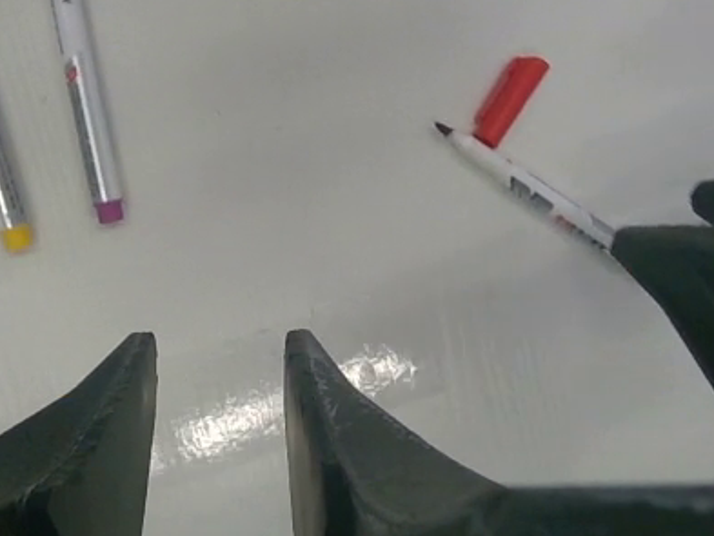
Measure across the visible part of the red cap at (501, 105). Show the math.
True span ≈ 4.0 cm
Opposite edges: (480, 138), (534, 56)
Apparent span = √((534 − 480)² + (138 − 56)²) = 98 px
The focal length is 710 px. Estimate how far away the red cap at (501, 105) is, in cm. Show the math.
Distance from the camera = focal length × true span ÷ apparent span = 710 × 4.0 ÷ 98 = 29.0 cm
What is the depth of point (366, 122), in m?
0.28
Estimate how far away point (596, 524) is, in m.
0.04
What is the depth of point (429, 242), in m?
0.29
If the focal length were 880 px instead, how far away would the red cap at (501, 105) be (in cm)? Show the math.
Distance from the camera = focal length × true span ÷ apparent span = 880 × 4.0 ÷ 98 = 35.9 cm
